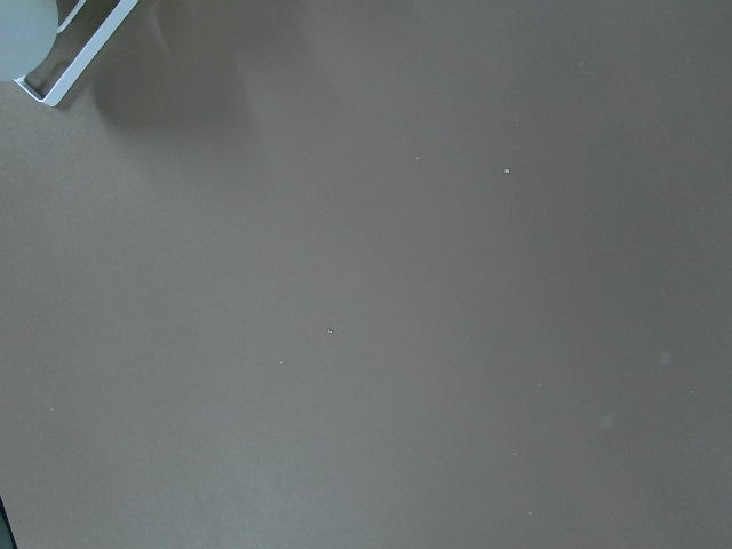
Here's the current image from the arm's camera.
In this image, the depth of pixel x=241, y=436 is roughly 42.2 centimeters.
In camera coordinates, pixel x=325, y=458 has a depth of 42.0 centimeters.
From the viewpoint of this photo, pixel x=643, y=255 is 40.0 centimeters away.
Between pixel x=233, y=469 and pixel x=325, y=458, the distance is 7.4 centimeters.
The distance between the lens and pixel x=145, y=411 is 42.4 centimeters.
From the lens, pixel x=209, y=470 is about 42.4 centimeters away.
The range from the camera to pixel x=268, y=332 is 41.6 centimeters.
